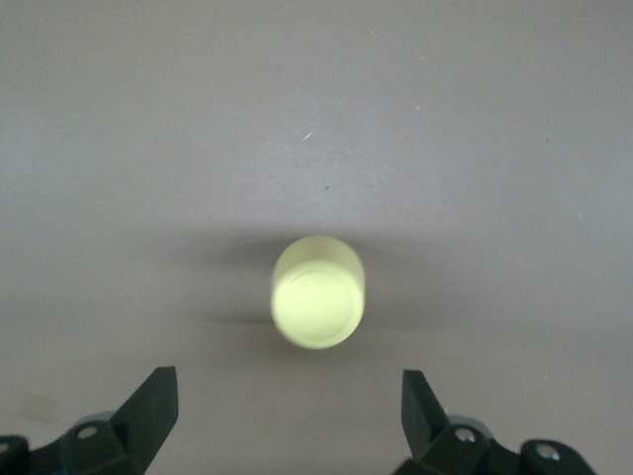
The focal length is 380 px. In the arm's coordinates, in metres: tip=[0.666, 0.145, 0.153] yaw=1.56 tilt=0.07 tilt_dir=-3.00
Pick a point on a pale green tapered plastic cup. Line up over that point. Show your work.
Pale green tapered plastic cup: at (317, 301)
Where the gripper would land: (301, 330)
Error right in the picture ≈ 0.010 m
Error up in the picture ≈ 0.019 m
Picture right, in the arm's axes = (cos(yaw), sin(yaw)) = (cos(1.56), sin(1.56)) = (0.011, 1.000)
Picture up, in the arm's axes = (-sin(yaw), cos(yaw)) = (-1.000, 0.011)
Move = error right × picture right + error up × picture up = 0.010 × (0.011, 1.000) + 0.019 × (-1.000, 0.011) = (-0.019, 0.010) m
New position = tip + move = (0.666, 0.145) + (-0.019, 0.010) = (0.647, 0.155) m
Length of the move = √((-0.019)² + 0.010²) = 0.021 m
Lined up to begin with (within 0.02 m)? 0.021 ≥ 0.02, so no
